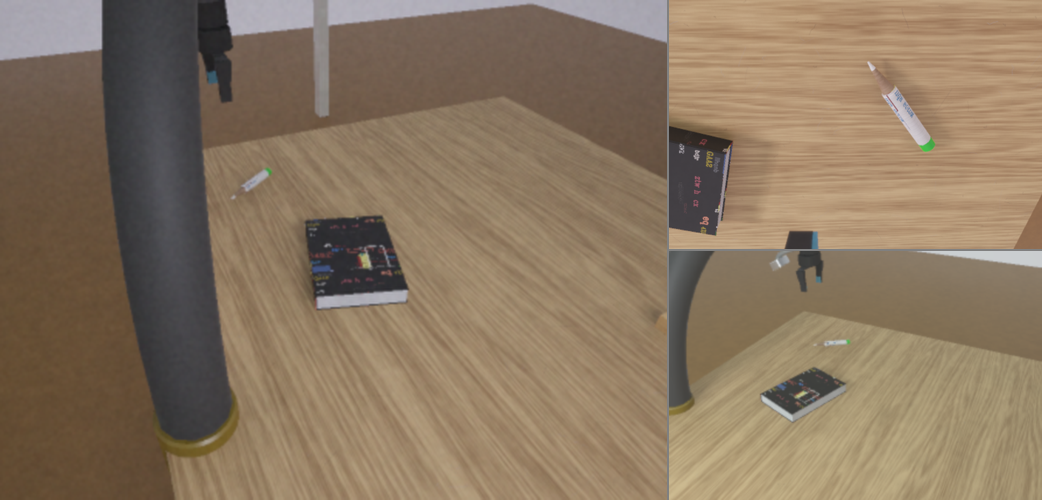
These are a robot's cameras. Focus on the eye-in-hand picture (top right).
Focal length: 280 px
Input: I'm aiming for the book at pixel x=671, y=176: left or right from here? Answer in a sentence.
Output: To reach the book at pixel x=671, y=176, the hand has to go left.
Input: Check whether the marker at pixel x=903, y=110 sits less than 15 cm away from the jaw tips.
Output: nope
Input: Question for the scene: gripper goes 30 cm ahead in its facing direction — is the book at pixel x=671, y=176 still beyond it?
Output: nope
